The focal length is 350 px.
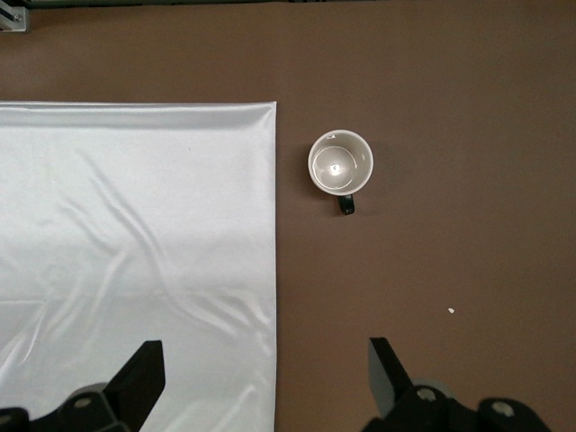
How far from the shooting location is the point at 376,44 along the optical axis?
582mm

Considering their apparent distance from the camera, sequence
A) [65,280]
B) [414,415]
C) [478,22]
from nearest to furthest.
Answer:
[414,415], [478,22], [65,280]

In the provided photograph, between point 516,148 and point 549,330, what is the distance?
317 mm

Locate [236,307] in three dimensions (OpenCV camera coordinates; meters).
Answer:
(-0.095, 0.158, 0.610)

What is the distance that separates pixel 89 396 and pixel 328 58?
0.592m

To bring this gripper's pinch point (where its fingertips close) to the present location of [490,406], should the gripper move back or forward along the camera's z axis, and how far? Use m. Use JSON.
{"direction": "back", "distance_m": 0.066}

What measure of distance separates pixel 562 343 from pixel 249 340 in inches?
21.22

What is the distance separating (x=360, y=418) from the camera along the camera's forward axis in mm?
612

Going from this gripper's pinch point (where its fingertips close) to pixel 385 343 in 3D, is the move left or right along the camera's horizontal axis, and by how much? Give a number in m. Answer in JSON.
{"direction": "right", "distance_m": 0.049}

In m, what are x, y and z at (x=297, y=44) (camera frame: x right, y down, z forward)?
(0.012, -0.293, 0.587)

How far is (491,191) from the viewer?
0.586 m

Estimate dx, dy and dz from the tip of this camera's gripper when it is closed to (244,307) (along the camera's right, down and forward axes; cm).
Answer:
(-7.0, 9.8, 44.6)

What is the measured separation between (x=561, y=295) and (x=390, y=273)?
294 mm

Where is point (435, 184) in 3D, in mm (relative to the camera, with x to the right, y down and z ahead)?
(246, -55, 590)

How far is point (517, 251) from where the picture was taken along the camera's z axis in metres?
0.589

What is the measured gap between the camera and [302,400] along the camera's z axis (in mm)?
614

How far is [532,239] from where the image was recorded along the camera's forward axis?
0.587m

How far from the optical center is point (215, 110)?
59.5cm

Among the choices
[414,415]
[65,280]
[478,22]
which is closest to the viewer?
[414,415]

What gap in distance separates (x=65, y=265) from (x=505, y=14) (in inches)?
34.16

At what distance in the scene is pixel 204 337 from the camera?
24.20 inches

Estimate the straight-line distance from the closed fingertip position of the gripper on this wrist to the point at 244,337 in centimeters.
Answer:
47.9

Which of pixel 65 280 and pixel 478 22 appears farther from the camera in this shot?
pixel 65 280

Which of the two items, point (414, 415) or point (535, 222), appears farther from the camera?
point (535, 222)

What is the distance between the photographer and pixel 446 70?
58.0cm

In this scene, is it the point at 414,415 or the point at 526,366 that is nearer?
the point at 414,415

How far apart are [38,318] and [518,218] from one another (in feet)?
2.828
